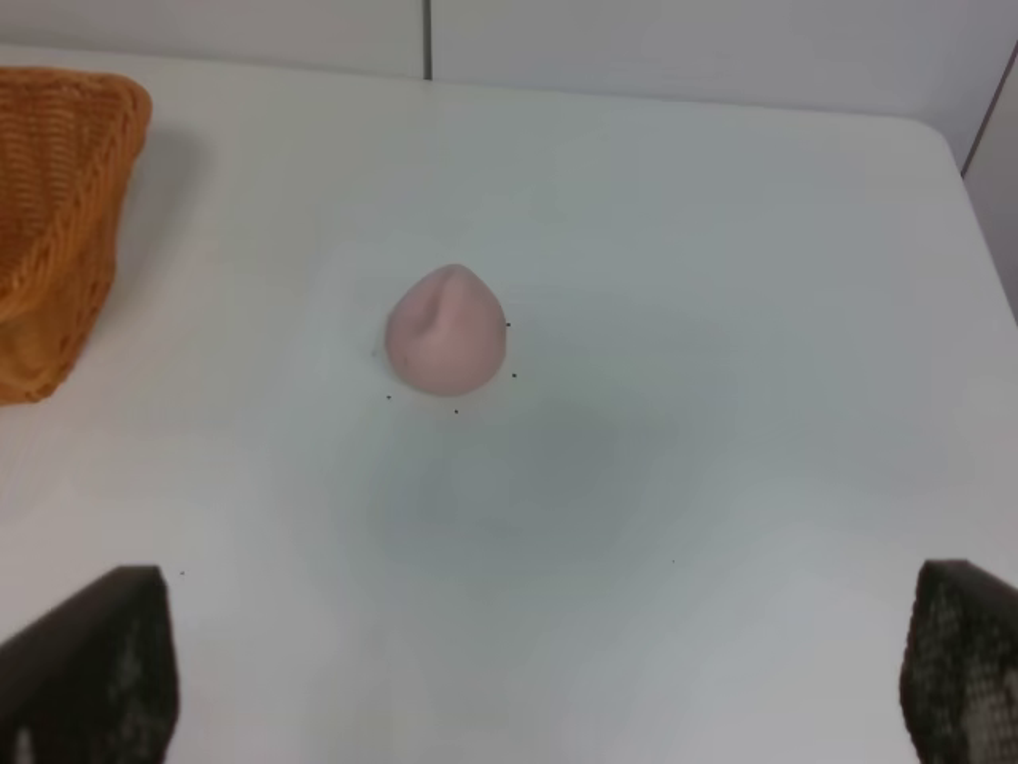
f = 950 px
Prompt: The peach at pixel (446, 331) — how wide is it in reality, in centimetres?
Response: 6.4

Prompt: Quick one: depth of the peach at pixel (446, 331), in centimetres?
Response: 47.3

